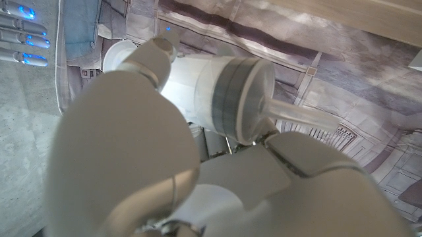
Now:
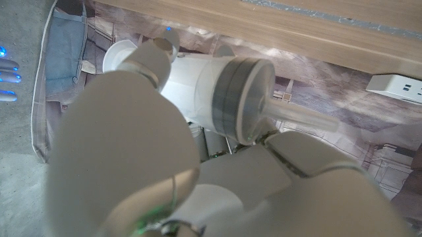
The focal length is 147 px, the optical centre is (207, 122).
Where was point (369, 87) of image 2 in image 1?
[413, 64]
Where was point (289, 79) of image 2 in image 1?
[316, 52]
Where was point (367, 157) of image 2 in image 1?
[392, 142]
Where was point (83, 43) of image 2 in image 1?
[98, 5]
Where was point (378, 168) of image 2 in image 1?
[402, 154]
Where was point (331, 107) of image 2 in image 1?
[361, 85]
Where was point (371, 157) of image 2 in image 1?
[397, 142]
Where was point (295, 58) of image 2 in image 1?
[328, 27]
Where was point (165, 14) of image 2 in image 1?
out of view
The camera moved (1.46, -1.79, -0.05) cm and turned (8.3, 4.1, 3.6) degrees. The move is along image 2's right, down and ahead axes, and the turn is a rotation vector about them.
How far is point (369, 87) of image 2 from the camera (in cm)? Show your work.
In image 1: (413, 64)
Lens distortion: small, but non-square pixels can throw off triangulation
Depth ≈ 44.7 cm
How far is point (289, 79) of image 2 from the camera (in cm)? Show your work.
In image 1: (316, 52)
Lens distortion: small, but non-square pixels can throw off triangulation
Depth ≈ 52.7 cm
